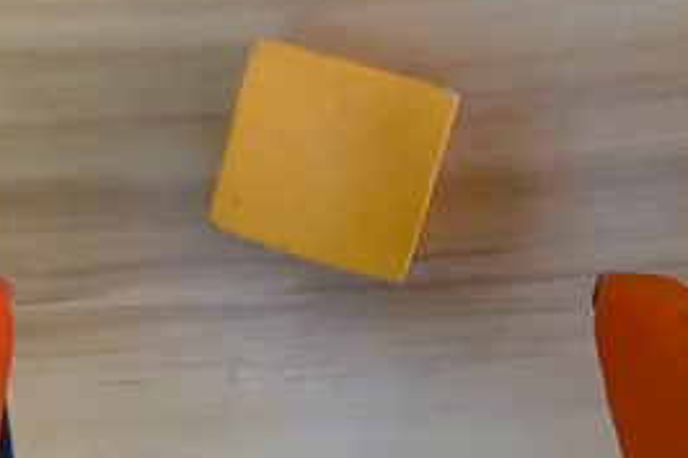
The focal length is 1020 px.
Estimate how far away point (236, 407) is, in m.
0.25
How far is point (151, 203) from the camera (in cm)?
24.1
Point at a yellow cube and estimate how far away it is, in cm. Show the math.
Position in the image: (334, 148)
Opposite edges: (231, 133), (430, 188)
Size in the image = √((430 − 231)² + (188 − 133)²) = 206 px
Physical size ≈ 3.9 cm
Distance from the camera = focal length × physical size ÷ size in the image = 1020 × 3.9 ÷ 206 = 19.3 cm
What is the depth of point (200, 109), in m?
0.23
